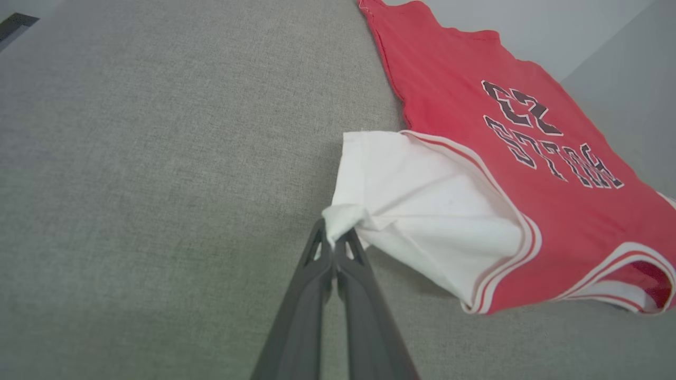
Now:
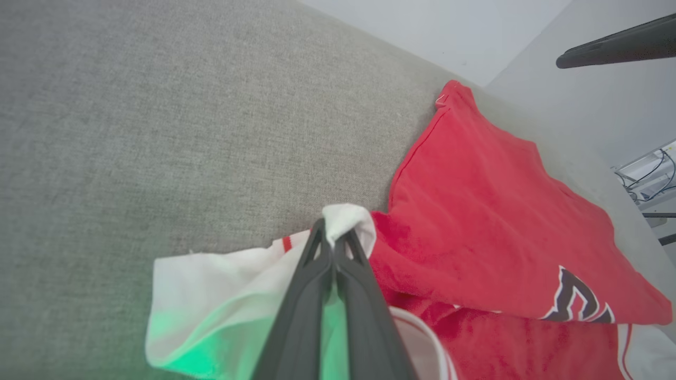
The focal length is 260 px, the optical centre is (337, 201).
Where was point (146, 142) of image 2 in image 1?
[350, 107]
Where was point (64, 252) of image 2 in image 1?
[327, 156]
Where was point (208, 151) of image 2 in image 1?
[380, 114]
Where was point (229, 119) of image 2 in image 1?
[387, 96]
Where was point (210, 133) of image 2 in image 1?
[380, 104]
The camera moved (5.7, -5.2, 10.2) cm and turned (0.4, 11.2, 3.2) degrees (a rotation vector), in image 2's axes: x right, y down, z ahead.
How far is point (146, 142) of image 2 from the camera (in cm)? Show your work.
Match in image 1: (350, 107)
Lens distortion: small
With the camera's turn undone = (350, 107) rotated by (-0.4, -11.2, -3.2) degrees = (294, 109)
Disparity in x = 294 - 146 = 148 px
Pixels from centre = 294 - 337 = -43 px
Depth = (focal length · move right - pixels from centre · move ahead) / disparity = (260 · 5.7 - (-43) · 10.2) / 148 = (1482 - (-438.6)) / 148 = 1920.6 / 148 = 13.0 cm
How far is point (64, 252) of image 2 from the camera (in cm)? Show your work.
Match in image 1: (327, 156)
Lens distortion: too large to triangulate
Depth ≈ 9.5 cm
